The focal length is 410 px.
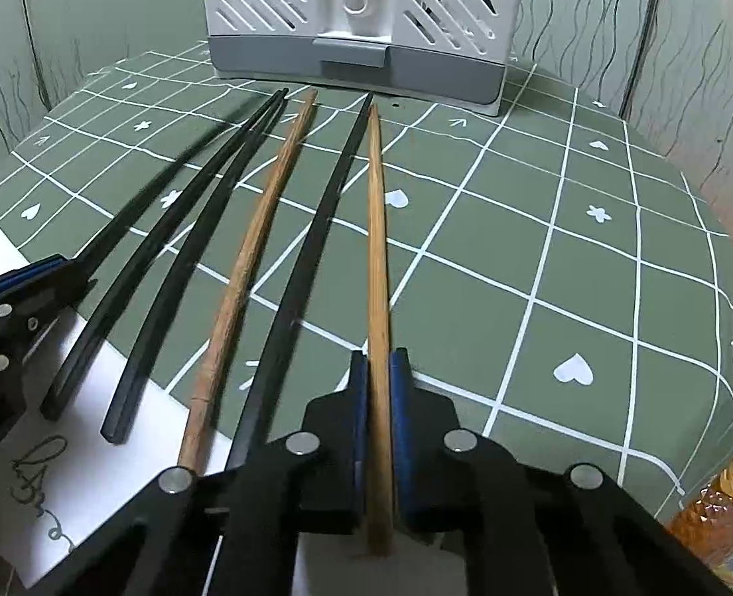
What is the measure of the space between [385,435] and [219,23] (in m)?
0.315

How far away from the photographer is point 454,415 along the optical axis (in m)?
0.094

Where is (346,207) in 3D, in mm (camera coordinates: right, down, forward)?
(-9, -41, 181)

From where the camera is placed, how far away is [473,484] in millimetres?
71

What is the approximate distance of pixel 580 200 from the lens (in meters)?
0.193

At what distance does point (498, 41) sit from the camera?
21.3cm

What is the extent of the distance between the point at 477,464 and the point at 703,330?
144 mm

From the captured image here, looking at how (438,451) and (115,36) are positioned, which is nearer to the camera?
(438,451)

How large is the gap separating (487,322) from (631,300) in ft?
0.233

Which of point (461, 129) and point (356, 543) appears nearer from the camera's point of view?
point (356, 543)

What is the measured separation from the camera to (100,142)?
0.227m

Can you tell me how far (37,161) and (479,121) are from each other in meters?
0.324

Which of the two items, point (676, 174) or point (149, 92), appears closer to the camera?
point (676, 174)

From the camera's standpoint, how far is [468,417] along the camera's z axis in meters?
0.120

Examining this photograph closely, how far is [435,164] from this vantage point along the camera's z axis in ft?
0.675

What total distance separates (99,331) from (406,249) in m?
0.128

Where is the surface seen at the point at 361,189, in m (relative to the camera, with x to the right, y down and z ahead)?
(-0.003, -0.051, 0.189)

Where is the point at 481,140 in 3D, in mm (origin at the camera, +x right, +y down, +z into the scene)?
(70, -95, 228)

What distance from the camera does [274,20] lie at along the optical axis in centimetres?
24.3

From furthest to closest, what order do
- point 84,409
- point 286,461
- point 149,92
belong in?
point 149,92 → point 84,409 → point 286,461

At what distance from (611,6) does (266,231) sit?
597mm

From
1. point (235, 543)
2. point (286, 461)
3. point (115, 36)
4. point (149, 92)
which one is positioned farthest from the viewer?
point (115, 36)

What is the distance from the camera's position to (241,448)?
11.1cm
